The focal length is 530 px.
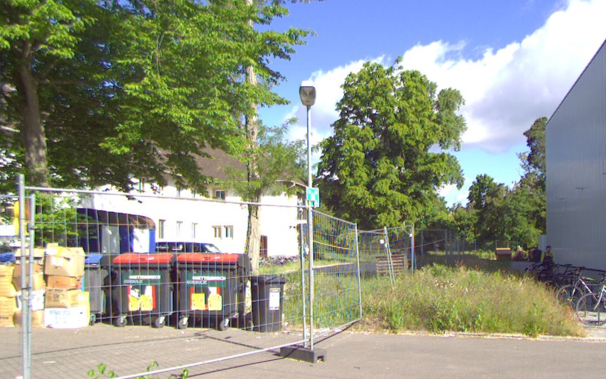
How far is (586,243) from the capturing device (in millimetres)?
37238

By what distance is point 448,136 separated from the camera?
2403 inches

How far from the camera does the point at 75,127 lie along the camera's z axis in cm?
1516

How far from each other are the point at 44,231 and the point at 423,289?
349 inches

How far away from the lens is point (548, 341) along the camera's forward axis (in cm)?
828

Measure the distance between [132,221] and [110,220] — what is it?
1.34 metres

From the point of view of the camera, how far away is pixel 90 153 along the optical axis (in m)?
15.4

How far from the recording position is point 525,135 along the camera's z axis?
237 feet

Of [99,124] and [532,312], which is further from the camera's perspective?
[99,124]

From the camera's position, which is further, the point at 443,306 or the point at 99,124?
the point at 99,124

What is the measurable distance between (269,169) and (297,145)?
4.41 ft

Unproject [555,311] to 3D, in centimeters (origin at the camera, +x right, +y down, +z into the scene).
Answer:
(480, 222, 966)

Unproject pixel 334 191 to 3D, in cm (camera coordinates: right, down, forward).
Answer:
(336, 27, 5620)

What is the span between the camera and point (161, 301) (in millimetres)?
10331

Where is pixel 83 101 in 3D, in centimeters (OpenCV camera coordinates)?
(-588, -224, 1472)

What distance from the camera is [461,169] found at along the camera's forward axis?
66.5m

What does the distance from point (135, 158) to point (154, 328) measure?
683 centimetres

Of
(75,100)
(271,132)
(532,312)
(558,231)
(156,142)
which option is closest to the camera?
(532,312)

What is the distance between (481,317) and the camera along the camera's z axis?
9637 millimetres

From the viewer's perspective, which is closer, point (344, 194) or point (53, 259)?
point (53, 259)

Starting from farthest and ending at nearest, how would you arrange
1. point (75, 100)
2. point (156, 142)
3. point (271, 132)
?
point (271, 132), point (75, 100), point (156, 142)

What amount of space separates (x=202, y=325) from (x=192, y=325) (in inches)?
7.9

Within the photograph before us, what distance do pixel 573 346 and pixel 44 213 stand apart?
11154mm
